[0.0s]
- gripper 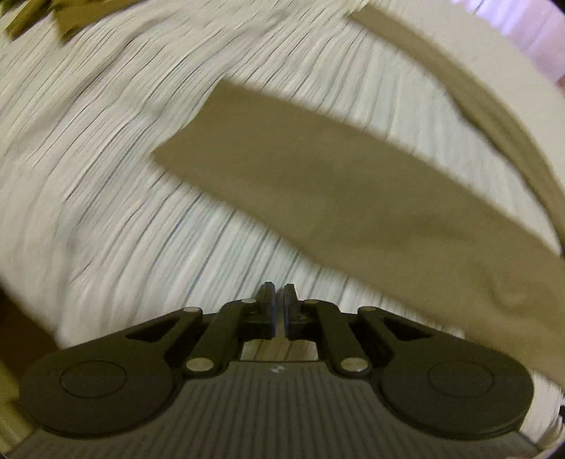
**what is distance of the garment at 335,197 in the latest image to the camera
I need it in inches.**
7.4 inches

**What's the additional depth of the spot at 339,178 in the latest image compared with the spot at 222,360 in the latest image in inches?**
5.1 inches

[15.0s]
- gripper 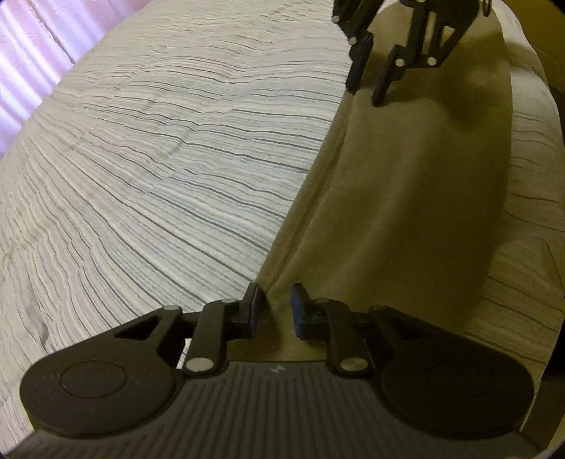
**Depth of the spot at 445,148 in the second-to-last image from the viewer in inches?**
9.3 inches

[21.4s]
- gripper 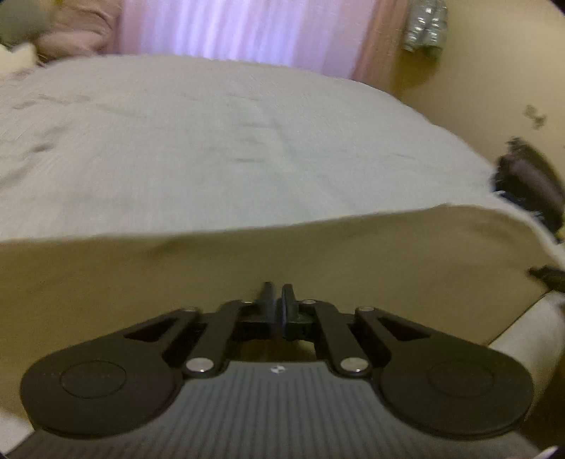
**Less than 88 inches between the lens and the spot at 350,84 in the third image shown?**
yes

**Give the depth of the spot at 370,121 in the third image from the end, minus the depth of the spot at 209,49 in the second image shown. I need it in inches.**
-4.6 inches

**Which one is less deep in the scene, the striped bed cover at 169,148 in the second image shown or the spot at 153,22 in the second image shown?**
the striped bed cover at 169,148 in the second image shown

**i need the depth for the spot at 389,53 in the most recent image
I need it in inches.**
63.8 inches

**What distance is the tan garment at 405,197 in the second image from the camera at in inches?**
5.9 inches

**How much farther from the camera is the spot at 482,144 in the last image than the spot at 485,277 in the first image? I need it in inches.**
50.0 inches

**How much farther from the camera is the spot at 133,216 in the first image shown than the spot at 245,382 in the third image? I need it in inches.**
4.3 inches

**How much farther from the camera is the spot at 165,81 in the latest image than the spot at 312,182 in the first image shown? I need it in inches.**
13.9 inches

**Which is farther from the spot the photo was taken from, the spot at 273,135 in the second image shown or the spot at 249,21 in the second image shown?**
the spot at 249,21 in the second image shown

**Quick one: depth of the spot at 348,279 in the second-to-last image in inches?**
5.7 inches

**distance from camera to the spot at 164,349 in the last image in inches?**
2.6 inches

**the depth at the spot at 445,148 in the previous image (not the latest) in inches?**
6.2 inches

